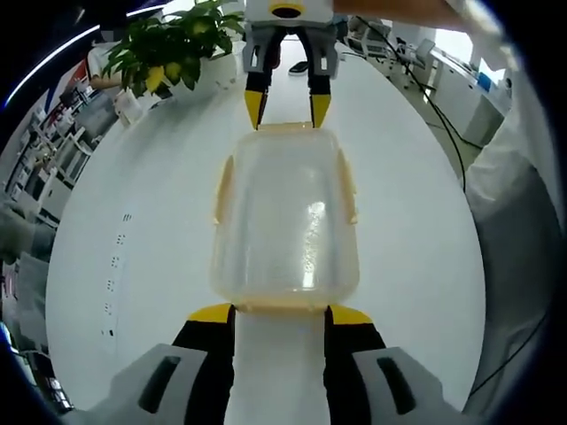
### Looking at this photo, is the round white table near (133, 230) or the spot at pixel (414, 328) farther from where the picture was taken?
round white table near (133, 230)

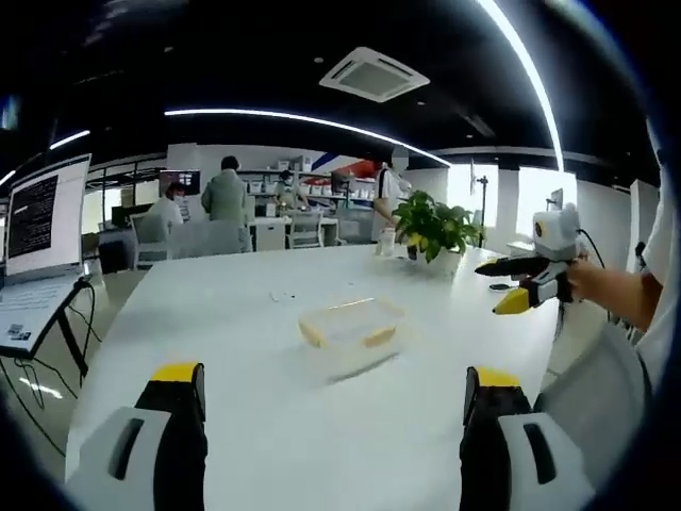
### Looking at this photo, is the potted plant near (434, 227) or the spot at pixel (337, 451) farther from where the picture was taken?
potted plant near (434, 227)

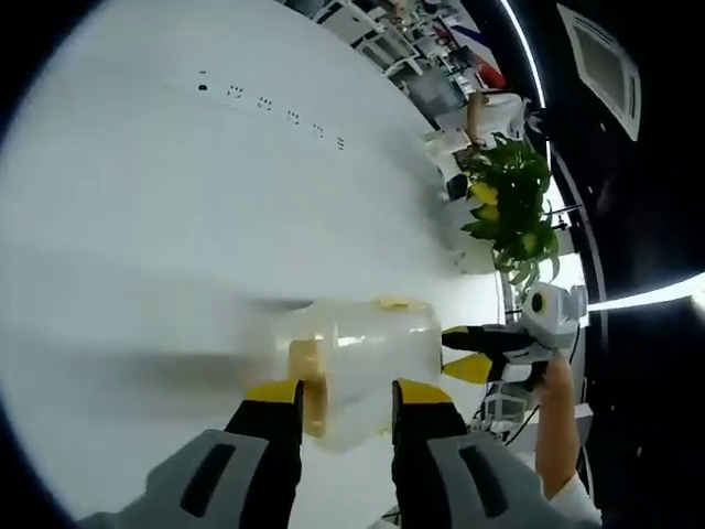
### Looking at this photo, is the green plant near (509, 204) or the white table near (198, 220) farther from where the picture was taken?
green plant

